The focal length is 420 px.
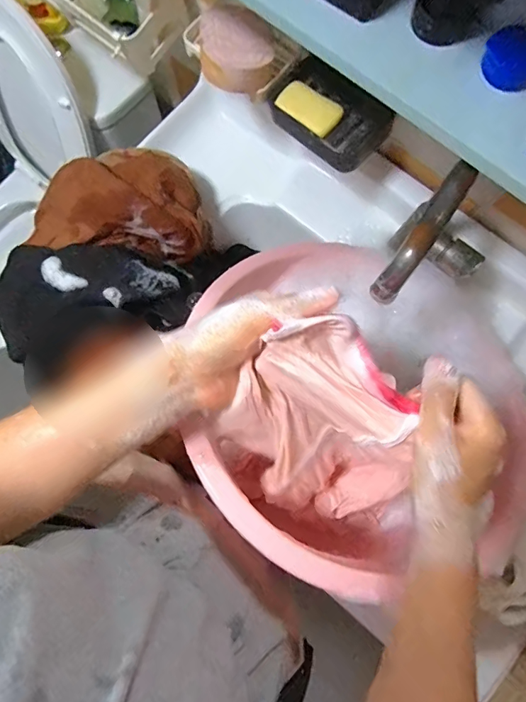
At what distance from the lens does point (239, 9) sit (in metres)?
0.488

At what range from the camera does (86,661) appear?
0.738 feet

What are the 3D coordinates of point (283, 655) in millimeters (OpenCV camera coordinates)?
(21, 315, 435)

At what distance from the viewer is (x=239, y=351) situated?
30.6 cm

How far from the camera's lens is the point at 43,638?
218 millimetres

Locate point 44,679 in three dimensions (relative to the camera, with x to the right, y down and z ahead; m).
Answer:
(-0.106, 0.160, 0.204)

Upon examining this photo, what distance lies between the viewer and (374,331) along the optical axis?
558mm

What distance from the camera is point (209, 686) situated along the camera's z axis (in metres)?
0.272

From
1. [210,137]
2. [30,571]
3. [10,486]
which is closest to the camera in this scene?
[30,571]

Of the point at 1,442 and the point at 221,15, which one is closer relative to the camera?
the point at 1,442

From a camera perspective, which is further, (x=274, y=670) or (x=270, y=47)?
(x=270, y=47)

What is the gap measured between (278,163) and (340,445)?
45.9 centimetres

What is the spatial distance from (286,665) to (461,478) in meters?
0.292

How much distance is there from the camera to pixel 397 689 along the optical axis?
0.943 feet

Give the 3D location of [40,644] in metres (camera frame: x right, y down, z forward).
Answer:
(-0.114, 0.150, 0.215)

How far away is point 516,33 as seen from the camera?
333 millimetres

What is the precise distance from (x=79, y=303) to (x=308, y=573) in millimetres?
407

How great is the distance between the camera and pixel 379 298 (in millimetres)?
392

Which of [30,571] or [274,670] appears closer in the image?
[30,571]

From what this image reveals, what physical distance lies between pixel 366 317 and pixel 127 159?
1.273 ft

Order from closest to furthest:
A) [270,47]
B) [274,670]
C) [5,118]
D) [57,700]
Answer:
1. [57,700]
2. [274,670]
3. [270,47]
4. [5,118]

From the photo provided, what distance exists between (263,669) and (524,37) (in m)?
0.587
